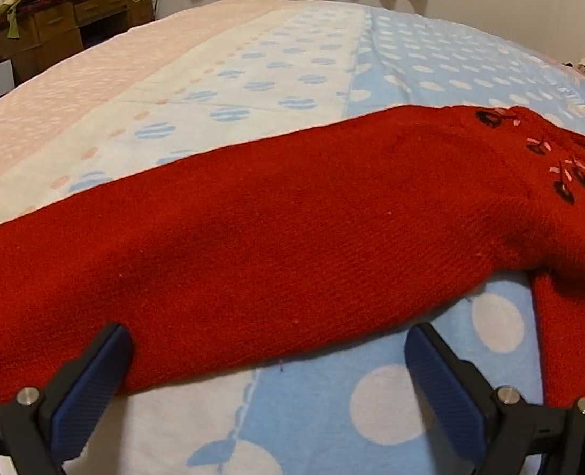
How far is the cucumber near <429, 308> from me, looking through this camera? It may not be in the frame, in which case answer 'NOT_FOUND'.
NOT_FOUND

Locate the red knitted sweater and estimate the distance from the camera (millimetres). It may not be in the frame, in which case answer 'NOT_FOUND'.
<277, 243>, 135 mm

